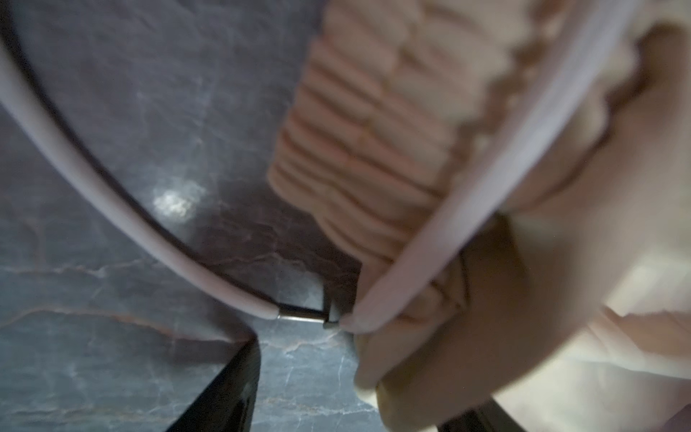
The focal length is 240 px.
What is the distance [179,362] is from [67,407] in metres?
0.038

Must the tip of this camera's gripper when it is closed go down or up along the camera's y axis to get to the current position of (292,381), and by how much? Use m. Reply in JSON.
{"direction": "down", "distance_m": 0.019}

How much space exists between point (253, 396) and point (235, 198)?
0.223 feet

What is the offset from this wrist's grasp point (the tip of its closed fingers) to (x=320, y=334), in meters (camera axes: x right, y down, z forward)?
(-0.009, -0.004, 0.008)

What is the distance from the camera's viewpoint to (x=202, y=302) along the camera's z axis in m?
0.083

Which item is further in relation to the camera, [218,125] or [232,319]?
[232,319]

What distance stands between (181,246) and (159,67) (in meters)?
0.045

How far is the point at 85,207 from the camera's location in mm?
64

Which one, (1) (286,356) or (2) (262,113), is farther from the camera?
(1) (286,356)

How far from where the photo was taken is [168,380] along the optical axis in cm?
9.1

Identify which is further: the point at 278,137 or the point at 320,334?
the point at 320,334

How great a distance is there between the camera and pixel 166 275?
0.251ft

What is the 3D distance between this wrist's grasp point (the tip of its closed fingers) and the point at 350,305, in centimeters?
1.7

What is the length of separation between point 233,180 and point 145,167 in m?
0.021

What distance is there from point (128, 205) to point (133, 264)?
1.8 centimetres

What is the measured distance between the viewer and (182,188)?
6.8 cm

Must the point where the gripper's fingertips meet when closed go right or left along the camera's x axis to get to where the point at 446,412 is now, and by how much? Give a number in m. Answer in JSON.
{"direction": "right", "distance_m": 0.028}

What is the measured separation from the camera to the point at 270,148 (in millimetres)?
70

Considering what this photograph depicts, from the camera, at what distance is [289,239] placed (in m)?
0.083

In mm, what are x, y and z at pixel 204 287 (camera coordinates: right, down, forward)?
(-46, 23, 81)

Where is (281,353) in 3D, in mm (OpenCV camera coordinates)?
(-26, 54, 101)

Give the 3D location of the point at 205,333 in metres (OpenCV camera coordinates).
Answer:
(-0.050, 0.040, 0.088)

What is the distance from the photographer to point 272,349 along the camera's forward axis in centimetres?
9.9

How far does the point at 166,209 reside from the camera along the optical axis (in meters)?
0.069

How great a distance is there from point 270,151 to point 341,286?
2.14 inches
